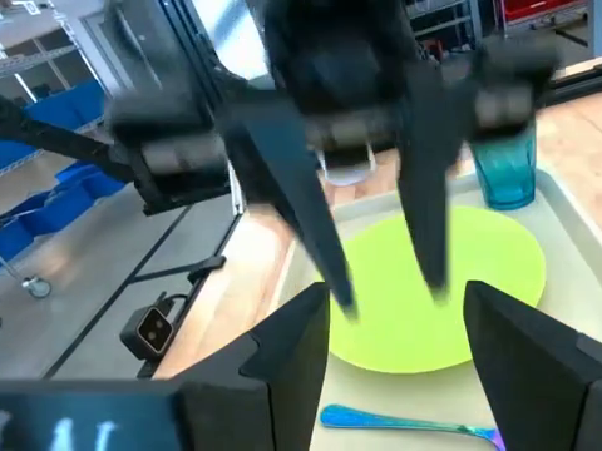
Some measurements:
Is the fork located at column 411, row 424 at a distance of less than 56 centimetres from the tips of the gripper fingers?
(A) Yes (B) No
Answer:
A
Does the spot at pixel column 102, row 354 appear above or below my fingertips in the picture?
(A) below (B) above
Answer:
A
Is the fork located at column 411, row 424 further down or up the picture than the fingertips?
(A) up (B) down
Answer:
B
